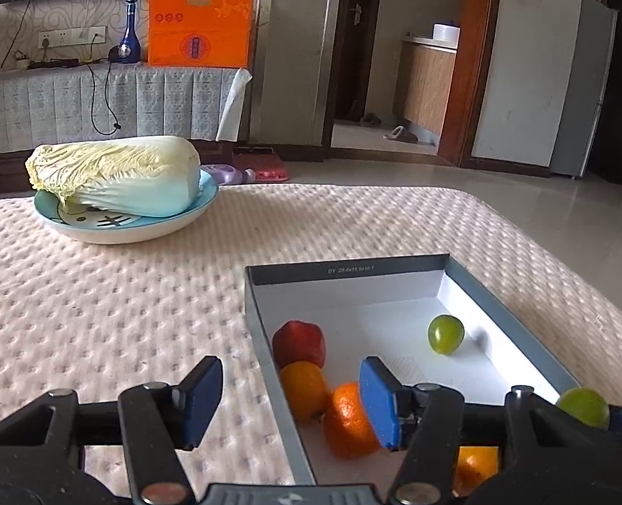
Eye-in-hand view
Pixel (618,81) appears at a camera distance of 291 centimeters.
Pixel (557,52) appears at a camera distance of 236 centimeters.
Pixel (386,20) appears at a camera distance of 314 centimeters.
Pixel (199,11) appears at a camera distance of 140 centimeters.
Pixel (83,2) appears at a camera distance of 155 centimeters.
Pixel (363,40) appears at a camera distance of 319 centimeters.
